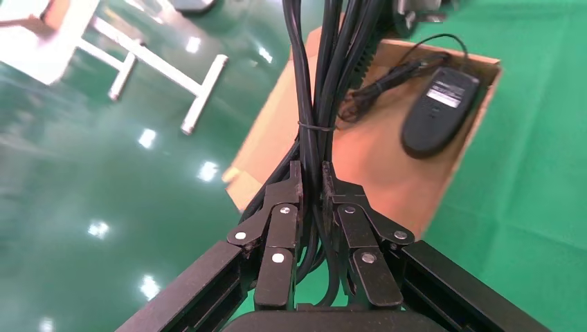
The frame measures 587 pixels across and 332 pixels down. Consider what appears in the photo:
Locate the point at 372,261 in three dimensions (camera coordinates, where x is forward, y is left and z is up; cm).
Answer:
(9.3, -2.4, -2.8)

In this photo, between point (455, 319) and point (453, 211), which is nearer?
point (455, 319)

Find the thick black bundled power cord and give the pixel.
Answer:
(325, 83)

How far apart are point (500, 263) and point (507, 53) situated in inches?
9.40

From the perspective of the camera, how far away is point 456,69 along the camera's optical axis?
1.120ft

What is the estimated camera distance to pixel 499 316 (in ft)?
0.25

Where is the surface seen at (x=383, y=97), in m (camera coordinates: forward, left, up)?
(0.402, -0.120, 0.097)

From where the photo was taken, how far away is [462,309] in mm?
83

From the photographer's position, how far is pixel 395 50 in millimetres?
383

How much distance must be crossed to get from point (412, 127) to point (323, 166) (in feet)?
0.72

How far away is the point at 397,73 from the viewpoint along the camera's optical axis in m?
0.38

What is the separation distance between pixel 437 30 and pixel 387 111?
0.420 feet

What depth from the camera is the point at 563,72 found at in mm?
318

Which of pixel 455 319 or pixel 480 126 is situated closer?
pixel 455 319

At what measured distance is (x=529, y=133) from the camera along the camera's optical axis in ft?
1.04

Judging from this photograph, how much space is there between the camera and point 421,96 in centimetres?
34.1

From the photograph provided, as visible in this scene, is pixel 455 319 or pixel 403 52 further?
pixel 403 52

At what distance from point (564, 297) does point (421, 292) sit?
27.3cm
